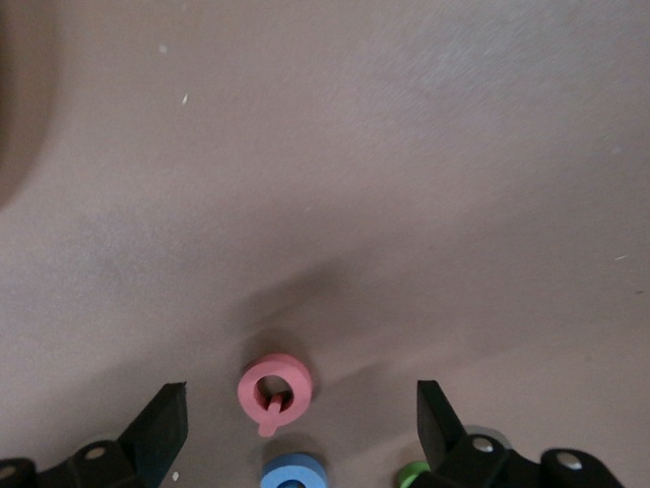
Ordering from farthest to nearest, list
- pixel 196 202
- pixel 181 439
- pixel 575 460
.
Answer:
1. pixel 196 202
2. pixel 181 439
3. pixel 575 460

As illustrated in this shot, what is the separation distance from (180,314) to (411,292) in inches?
4.09

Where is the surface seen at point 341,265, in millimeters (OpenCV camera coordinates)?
(6, 9, 171)

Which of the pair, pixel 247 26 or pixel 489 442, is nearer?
pixel 489 442

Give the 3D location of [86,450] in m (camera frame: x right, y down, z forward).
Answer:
(-0.063, 0.054, 0.102)

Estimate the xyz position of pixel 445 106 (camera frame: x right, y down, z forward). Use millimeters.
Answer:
(47, -56, 157)

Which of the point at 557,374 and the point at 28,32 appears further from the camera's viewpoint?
the point at 557,374

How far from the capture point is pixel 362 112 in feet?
0.518

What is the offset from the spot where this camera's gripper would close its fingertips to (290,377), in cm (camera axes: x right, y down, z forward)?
(-0.5, -0.1, 1.2)

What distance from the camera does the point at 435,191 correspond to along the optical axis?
0.164m

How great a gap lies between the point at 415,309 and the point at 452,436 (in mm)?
67

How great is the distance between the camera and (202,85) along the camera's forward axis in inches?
6.17

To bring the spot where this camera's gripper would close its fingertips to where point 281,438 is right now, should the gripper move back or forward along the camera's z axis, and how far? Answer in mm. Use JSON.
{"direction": "forward", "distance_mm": 25}

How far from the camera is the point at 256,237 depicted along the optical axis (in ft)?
0.554

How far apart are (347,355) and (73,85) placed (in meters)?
0.162

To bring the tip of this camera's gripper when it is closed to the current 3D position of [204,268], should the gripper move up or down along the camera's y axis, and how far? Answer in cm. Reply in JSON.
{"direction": "up", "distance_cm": 5.0}

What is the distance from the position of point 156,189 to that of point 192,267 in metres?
0.036

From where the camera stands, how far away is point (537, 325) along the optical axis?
17.5 cm

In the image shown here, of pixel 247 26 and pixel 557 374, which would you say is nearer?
pixel 247 26

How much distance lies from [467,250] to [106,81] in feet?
0.540

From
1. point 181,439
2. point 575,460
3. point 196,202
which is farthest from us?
point 196,202

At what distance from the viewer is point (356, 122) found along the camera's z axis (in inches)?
6.25

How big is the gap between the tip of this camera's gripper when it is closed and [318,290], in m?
0.042

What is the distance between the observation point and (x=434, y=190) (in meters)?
0.164

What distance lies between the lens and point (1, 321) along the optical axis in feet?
0.584

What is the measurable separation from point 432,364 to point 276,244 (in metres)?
0.089

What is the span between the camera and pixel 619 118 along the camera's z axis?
0.157 m
